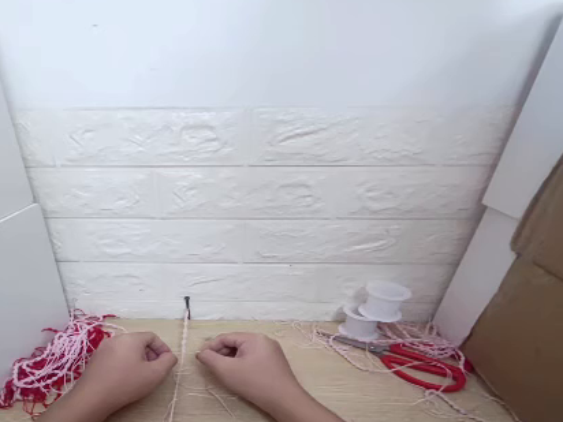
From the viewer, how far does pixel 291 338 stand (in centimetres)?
53.2

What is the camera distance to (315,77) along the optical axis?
44.2 cm

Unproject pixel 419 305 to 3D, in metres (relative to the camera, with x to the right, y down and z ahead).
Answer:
(0.176, 0.164, 0.578)

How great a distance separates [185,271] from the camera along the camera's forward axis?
520 millimetres

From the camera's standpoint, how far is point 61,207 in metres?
0.462

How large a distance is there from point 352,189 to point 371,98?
0.113 meters

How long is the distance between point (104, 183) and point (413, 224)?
0.351 m

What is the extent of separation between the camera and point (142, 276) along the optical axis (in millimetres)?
519

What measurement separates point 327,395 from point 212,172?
335 millimetres

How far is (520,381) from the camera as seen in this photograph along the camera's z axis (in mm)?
426

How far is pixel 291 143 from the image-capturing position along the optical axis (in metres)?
0.465

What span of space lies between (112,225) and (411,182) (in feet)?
1.099

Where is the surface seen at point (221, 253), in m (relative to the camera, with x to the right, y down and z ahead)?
(-0.072, 0.066, 0.511)

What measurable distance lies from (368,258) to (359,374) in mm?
180

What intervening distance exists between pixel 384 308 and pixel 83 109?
1.434 ft

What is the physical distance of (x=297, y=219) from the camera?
1.655 feet

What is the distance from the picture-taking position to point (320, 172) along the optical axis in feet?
1.577

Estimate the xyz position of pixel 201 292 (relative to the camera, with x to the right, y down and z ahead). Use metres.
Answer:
(-0.103, 0.139, 0.538)
